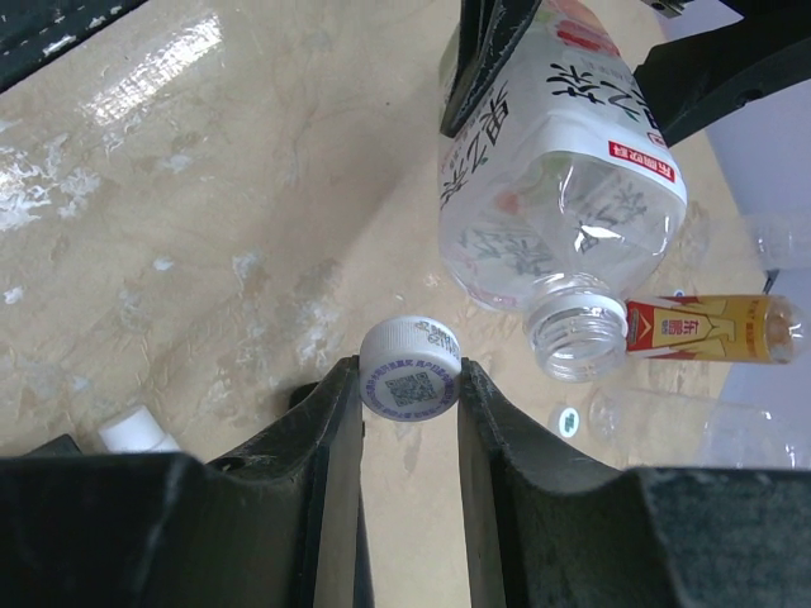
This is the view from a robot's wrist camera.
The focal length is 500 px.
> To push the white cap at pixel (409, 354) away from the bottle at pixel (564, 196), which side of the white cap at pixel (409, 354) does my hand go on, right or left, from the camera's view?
right
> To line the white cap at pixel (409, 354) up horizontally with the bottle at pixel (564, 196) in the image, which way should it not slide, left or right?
left
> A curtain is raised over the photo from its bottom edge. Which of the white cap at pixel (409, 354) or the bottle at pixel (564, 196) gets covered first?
the white cap
